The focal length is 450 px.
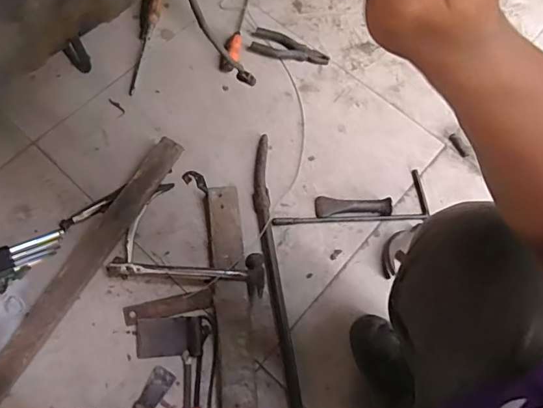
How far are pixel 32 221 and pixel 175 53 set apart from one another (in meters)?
0.464

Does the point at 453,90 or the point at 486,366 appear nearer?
the point at 453,90

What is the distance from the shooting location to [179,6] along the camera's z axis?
39.34 inches

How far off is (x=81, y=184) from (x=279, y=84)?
0.462 meters

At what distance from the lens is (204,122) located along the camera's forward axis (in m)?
0.921

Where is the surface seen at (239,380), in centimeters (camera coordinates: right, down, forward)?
(-5.4, 27.1, 70.5)

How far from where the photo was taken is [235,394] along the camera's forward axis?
69.6cm

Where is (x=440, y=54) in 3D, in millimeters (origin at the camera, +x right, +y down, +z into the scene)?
(89, -81, 262)

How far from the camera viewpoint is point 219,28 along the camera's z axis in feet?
3.322

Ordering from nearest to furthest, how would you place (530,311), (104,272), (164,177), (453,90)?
(453,90) < (530,311) < (104,272) < (164,177)

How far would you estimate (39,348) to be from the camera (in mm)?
671

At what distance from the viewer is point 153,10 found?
990 millimetres

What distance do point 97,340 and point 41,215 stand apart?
0.251 m

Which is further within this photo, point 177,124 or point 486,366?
point 177,124

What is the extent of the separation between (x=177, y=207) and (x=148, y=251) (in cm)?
10.2

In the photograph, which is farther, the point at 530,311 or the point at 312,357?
the point at 312,357

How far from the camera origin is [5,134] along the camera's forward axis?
2.672 ft

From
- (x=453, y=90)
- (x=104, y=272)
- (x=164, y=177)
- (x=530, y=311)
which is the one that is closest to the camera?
(x=453, y=90)

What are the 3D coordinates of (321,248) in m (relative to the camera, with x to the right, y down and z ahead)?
(0.086, 0.081, 0.858)

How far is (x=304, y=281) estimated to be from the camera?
2.701 ft

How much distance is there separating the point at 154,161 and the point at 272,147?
0.244m

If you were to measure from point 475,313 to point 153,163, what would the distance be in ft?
1.856

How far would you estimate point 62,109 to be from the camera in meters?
0.868
